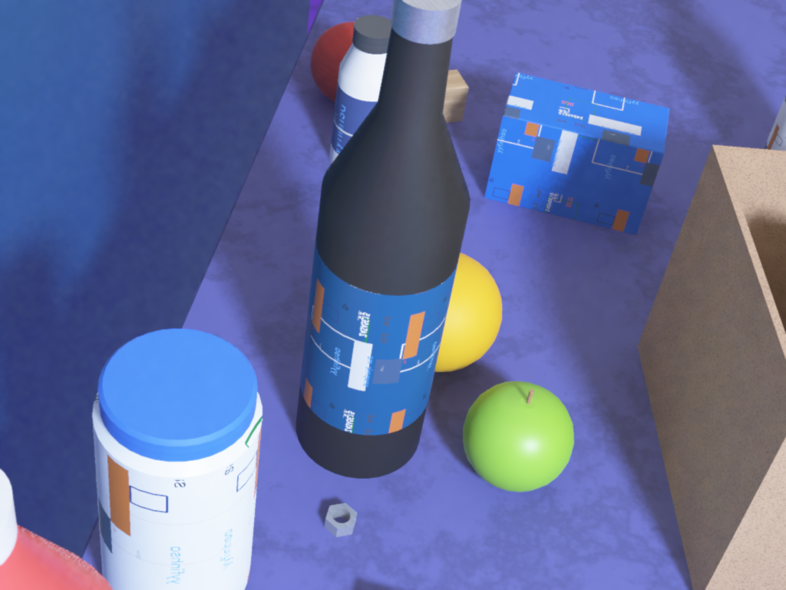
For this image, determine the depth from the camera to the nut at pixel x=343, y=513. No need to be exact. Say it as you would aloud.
Twenty-eight inches.

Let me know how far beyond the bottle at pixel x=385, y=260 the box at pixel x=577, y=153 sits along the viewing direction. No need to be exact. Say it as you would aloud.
Eleven inches.

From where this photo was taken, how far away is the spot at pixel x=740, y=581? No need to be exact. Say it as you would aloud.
Twenty-seven inches.

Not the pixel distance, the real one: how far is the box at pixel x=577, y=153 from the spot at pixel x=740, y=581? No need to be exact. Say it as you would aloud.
Thirteen inches.

